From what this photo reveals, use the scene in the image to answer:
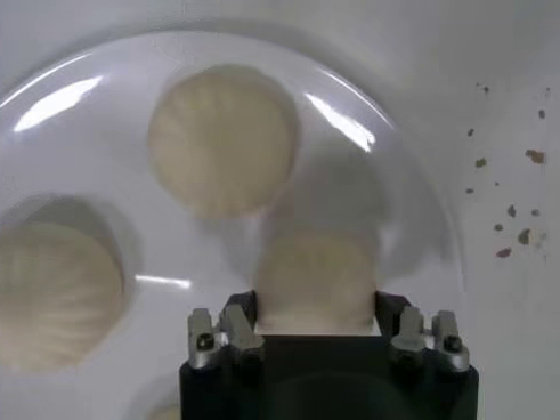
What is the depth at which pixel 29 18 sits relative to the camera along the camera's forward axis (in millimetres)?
240

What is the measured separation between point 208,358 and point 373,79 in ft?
0.65

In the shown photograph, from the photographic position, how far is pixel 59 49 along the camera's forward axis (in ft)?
0.79

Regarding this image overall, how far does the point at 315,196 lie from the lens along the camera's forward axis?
0.799 ft

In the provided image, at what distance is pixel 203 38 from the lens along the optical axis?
222mm

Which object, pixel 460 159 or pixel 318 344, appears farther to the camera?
pixel 460 159

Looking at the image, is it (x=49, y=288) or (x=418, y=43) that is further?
(x=418, y=43)

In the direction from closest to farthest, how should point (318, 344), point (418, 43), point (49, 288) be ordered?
point (318, 344) < point (49, 288) < point (418, 43)

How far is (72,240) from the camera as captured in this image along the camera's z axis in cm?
22.7

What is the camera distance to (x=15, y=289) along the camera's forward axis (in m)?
0.21

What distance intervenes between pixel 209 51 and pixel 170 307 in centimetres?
16.1

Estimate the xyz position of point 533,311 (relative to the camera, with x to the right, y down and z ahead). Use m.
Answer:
(0.180, 0.072, 0.255)

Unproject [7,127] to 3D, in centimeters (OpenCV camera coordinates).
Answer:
(-15.5, -4.7, 21.9)

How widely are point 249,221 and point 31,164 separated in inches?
5.22

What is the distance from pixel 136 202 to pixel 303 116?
119 mm

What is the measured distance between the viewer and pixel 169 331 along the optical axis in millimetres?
245

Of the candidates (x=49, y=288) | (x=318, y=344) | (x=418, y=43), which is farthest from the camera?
(x=418, y=43)

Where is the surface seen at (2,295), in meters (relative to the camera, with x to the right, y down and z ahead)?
(-0.153, 0.047, 0.213)

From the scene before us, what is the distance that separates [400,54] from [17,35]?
0.24m

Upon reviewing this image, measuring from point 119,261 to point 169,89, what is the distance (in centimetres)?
11.2

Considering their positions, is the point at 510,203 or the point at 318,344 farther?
the point at 510,203

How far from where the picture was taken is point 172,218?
243mm

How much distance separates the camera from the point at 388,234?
24.5cm
